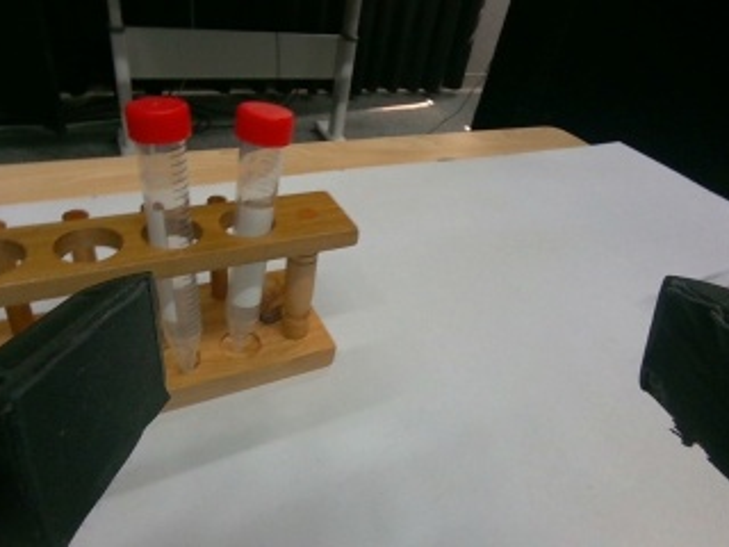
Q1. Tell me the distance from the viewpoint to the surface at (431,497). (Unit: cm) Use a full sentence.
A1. The surface at (431,497) is at a depth of 21.4 centimetres.

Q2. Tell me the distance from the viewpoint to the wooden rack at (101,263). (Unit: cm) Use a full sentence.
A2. The wooden rack at (101,263) is at a depth of 17.0 centimetres.

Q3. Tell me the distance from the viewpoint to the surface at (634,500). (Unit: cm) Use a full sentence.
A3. The surface at (634,500) is at a depth of 23.1 centimetres.

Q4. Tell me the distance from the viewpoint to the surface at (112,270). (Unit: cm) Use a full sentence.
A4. The surface at (112,270) is at a depth of 17.0 centimetres.

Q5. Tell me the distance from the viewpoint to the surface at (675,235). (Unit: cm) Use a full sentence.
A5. The surface at (675,235) is at a depth of 45.4 centimetres.

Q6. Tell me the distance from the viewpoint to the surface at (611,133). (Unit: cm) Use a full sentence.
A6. The surface at (611,133) is at a depth of 126.1 centimetres.

